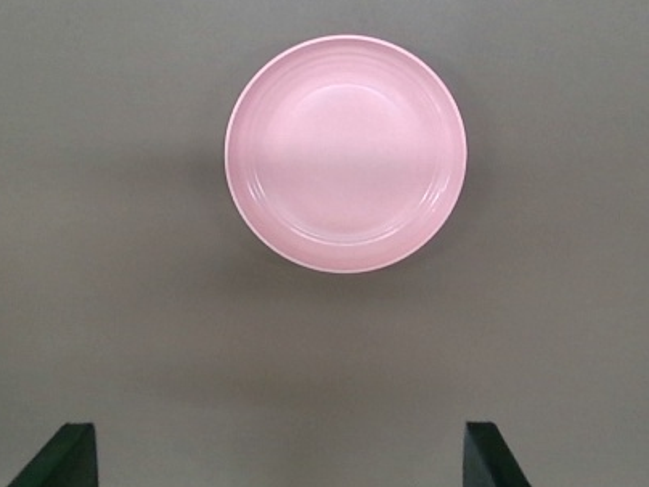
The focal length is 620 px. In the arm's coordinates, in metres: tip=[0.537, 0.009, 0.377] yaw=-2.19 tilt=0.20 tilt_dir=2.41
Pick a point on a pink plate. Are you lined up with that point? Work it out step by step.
Pink plate: pixel (346, 142)
Going straight down, the gripper lands at: (318, 146)
Error right in the image ≈ 0.023 m
Error up in the image ≈ 0.003 m
Image right, in the arm's axes = (cos(yaw), sin(yaw)) = (cos(-2.19), sin(-2.19)) = (-0.580, -0.814)
Image up, in the arm's axes = (-sin(yaw), cos(yaw)) = (0.814, -0.580)
Move = error right · image right + error up · image up = 0.023 · (-0.580, -0.814) + 0.003 · (0.814, -0.580) = (-0.011, -0.020) m
New position = tip + move = (0.537, 0.009) + (-0.011, -0.020) = (0.526, -0.011) m
Distance to move = √((-0.011)² + (-0.020)²) = 0.023 m
Lined up (within 0.02 m)? 0.023 ≥ 0.02, so no
